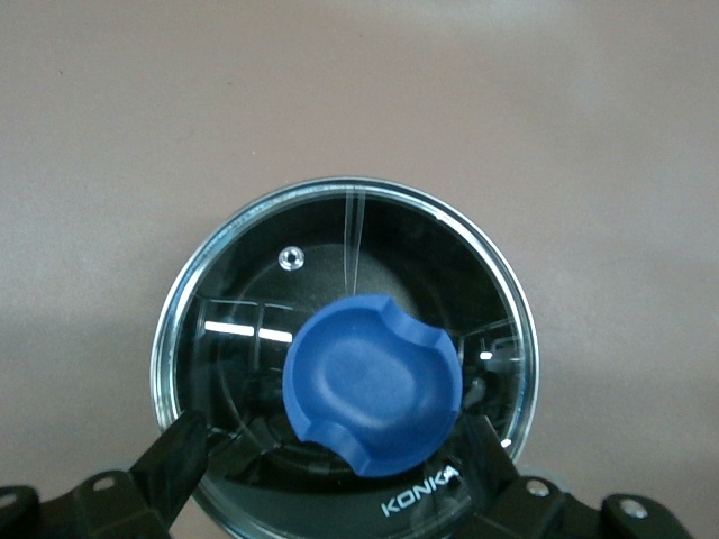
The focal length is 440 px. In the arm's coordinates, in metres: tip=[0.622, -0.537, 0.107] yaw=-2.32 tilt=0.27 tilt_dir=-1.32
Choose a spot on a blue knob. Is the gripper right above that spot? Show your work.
Blue knob: pixel (371, 382)
Where the gripper would land: (335, 438)
Error right in the picture ≈ 0.011 m
Error up in the picture ≈ 0.023 m
Picture right, in the arm's axes = (cos(yaw), sin(yaw)) = (cos(-2.32), sin(-2.32)) = (-0.681, -0.732)
Picture up, in the arm's axes = (-sin(yaw), cos(yaw)) = (0.732, -0.681)
Move = error right × picture right + error up × picture up = 0.011 × (-0.681, -0.732) + 0.023 × (0.732, -0.681) = (0.009, -0.024) m
New position = tip + move = (0.622, -0.537) + (0.009, -0.024) = (0.631, -0.561) m
Length of the move = √(0.009² + (-0.024)²) = 0.026 m
Lined up (within 0.02 m)? 0.026 ≥ 0.02, so no
